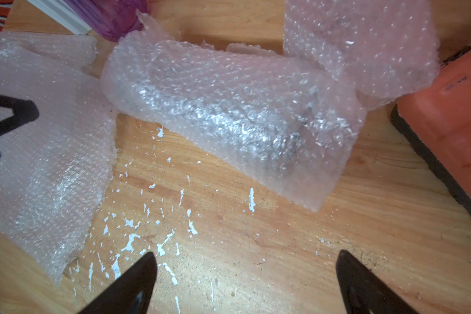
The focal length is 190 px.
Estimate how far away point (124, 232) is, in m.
0.280
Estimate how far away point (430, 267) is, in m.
0.184
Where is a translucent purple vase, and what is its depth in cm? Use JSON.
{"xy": [113, 13], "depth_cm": 32.1}
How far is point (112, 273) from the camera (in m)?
0.274
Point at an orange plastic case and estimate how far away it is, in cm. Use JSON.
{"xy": [462, 136], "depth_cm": 15.3}
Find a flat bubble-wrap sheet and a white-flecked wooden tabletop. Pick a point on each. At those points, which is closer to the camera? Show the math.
Flat bubble-wrap sheet: pixel (44, 154), depth ~ 35.4 cm
White-flecked wooden tabletop: pixel (275, 238), depth ~ 22.5 cm
Depths: 22.5 < 35.4
Closer to the camera: white-flecked wooden tabletop
